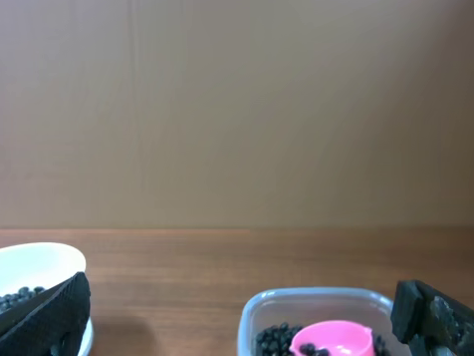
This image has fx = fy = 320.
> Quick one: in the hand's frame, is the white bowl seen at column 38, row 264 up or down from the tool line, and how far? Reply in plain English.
You'd move 194 mm down.
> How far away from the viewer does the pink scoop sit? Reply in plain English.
It's about 327 mm away.
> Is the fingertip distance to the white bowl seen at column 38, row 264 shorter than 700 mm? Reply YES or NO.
YES
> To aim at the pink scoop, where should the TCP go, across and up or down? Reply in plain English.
Approximately 94 mm right and 214 mm down.
